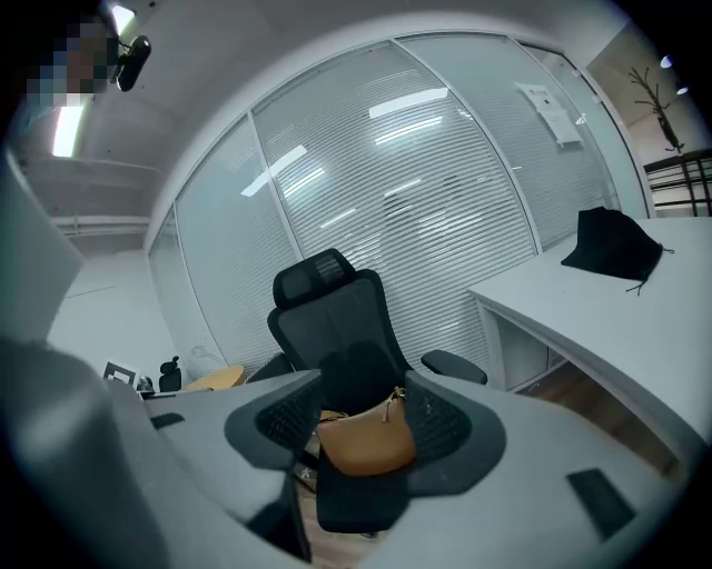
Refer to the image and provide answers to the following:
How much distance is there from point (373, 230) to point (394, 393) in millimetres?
618

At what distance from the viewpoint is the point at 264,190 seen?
30.74 inches

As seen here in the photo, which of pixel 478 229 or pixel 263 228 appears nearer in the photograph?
pixel 478 229

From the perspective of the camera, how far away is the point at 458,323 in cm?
69.5

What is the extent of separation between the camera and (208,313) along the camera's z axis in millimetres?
1032

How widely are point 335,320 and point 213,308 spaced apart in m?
1.027

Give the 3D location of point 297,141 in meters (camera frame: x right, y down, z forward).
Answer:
(-0.324, -0.775, 0.699)

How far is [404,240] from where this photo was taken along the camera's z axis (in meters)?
0.690

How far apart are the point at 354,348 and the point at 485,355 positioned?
0.657 meters

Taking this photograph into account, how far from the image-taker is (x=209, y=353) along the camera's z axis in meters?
1.092

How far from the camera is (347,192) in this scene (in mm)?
702

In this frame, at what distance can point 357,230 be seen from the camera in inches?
28.49

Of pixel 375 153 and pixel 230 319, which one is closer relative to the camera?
pixel 375 153

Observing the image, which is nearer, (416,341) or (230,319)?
(416,341)

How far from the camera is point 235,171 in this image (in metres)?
0.799

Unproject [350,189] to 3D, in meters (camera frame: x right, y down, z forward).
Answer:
(-0.034, -0.442, 0.697)

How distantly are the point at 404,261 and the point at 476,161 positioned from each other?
58.6 cm

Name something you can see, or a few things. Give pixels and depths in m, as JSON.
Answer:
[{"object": "bag", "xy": [366, 439], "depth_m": 0.354}]
